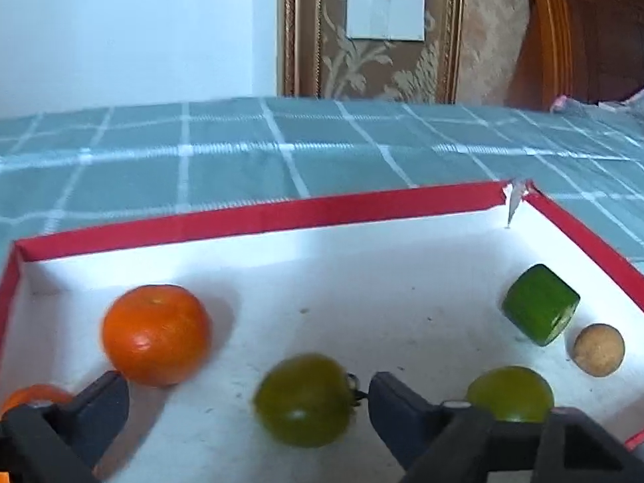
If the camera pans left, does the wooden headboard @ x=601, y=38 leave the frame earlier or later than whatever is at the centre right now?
Earlier
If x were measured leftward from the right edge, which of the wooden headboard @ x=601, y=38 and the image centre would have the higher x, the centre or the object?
The centre
